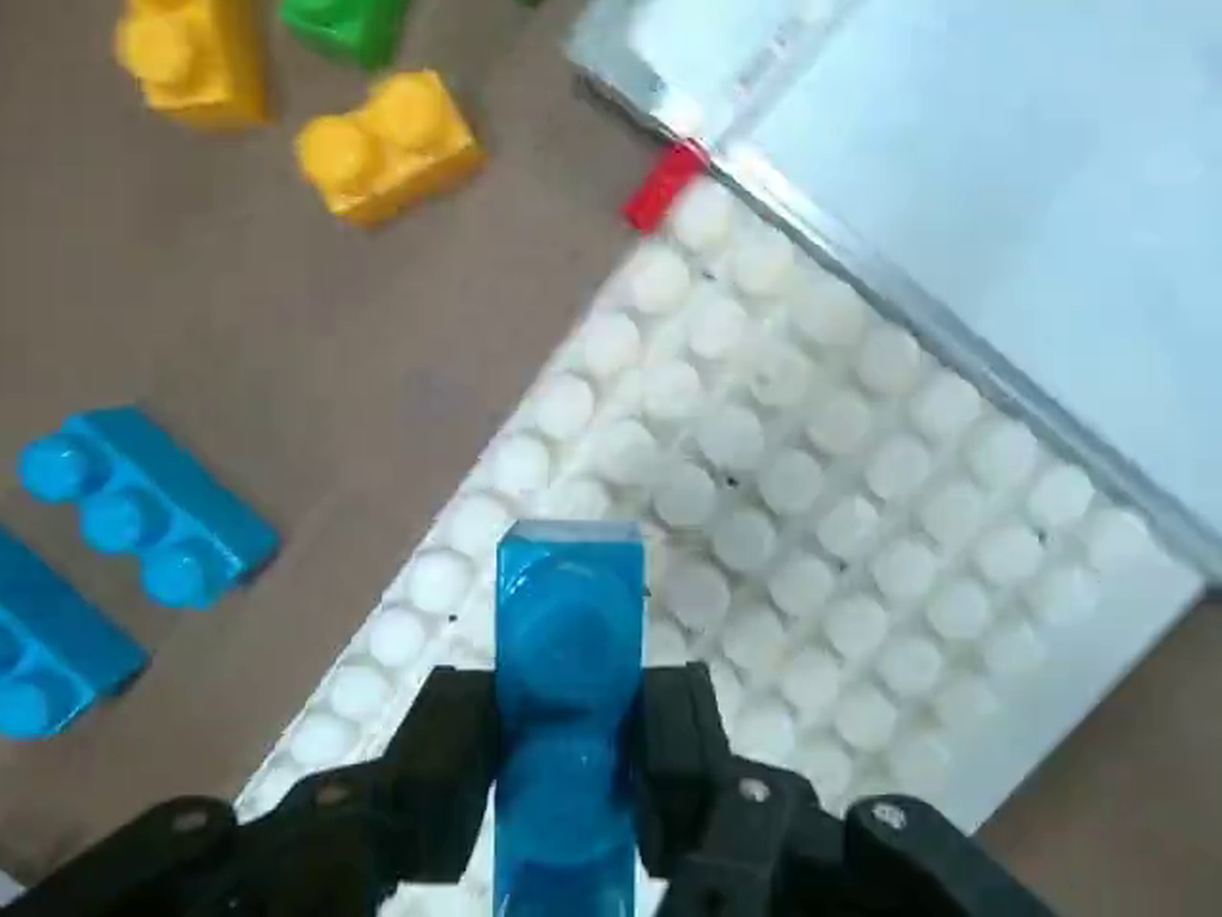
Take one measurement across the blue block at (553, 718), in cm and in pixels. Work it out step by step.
Actual size ≈ 2.1 cm
Edges: (503, 717), (623, 721)
Size in pixels = √((623 − 503)² + (721 − 717)²) = 120 px
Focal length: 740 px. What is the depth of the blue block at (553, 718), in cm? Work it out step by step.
Distance = focal length × actual size / size in pixels = 740 × 2.1 / 120 = 12.9 cm
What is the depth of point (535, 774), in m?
0.126
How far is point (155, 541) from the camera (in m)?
0.308
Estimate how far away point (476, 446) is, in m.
0.344
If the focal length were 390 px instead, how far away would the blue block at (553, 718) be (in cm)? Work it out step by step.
Distance = focal length × actual size / size in pixels = 390 × 2.1 / 120 = 6.8 cm
